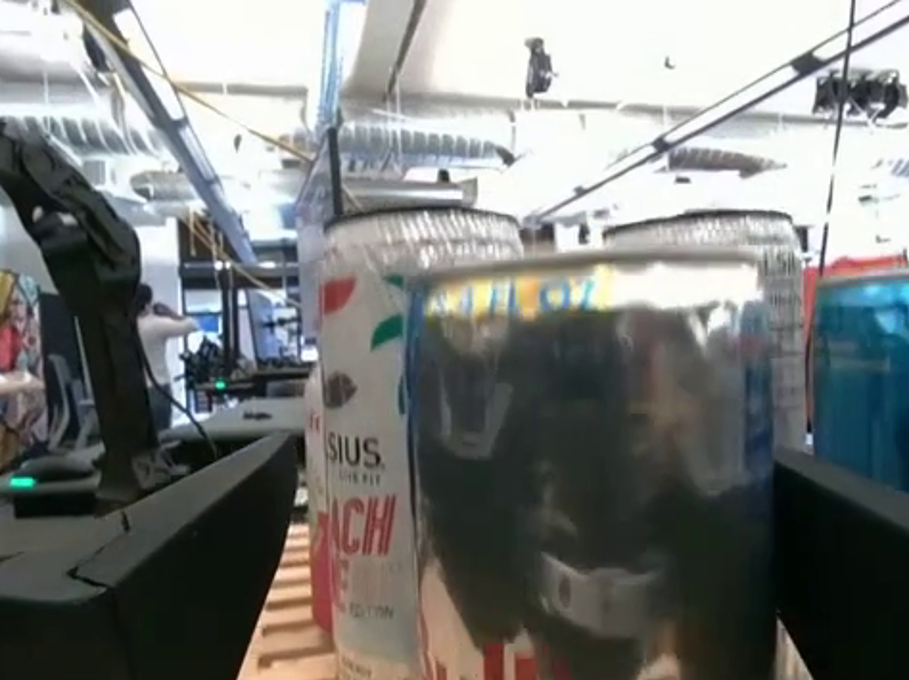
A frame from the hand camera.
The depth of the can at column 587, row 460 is 7.1 centimeters.
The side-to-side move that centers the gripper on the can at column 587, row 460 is 0.5 centimeters to the right.
